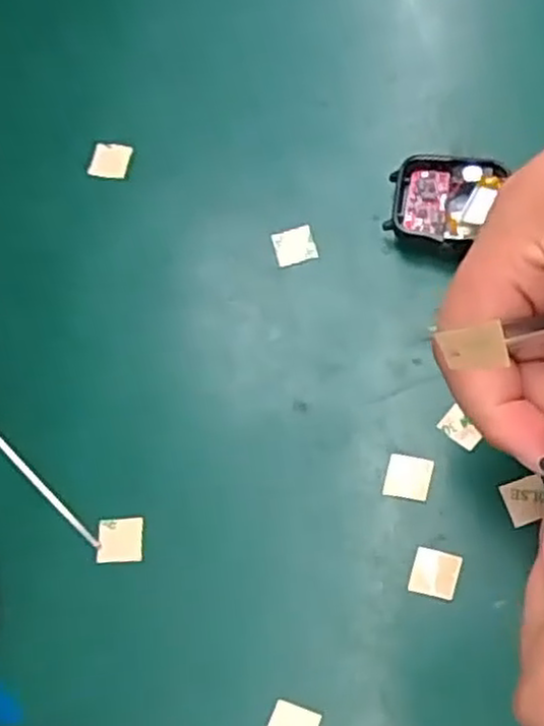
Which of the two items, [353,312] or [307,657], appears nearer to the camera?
[307,657]

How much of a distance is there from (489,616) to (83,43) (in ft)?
0.988

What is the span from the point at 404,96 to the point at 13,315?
178mm

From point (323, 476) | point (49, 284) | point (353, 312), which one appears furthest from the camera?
point (49, 284)

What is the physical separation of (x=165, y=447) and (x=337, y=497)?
0.065m

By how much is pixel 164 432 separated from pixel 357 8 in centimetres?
20.7

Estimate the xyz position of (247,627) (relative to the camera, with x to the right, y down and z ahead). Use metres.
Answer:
(-0.009, 0.088, 0.242)

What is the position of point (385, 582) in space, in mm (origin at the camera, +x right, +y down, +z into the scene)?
(37, 73, 239)

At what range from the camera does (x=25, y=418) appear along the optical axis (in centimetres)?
29.1

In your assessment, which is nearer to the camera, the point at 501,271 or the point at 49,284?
the point at 501,271

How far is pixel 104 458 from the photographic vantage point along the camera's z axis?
27.9 cm

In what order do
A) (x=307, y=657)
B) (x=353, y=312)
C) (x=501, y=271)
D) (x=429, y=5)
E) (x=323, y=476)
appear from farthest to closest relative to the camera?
1. (x=429, y=5)
2. (x=353, y=312)
3. (x=323, y=476)
4. (x=307, y=657)
5. (x=501, y=271)

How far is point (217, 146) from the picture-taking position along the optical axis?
340 mm

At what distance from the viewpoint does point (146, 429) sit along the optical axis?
11.12 inches

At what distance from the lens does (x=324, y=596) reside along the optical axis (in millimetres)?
240

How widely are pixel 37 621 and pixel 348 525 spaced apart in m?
0.109

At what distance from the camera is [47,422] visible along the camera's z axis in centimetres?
28.8

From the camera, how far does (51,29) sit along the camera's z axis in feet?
1.255

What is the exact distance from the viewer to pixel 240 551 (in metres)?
0.256

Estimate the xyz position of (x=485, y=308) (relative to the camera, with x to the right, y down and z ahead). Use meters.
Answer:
(0.057, -0.014, 0.200)

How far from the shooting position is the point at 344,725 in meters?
0.221

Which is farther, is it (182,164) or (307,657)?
(182,164)
